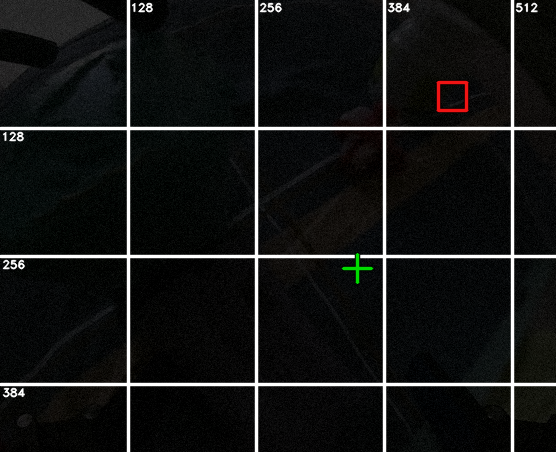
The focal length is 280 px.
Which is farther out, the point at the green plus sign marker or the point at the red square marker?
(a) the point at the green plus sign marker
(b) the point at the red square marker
(b) the point at the red square marker

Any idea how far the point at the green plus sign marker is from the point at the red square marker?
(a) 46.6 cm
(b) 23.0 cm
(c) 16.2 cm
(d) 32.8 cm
(b) 23.0 cm

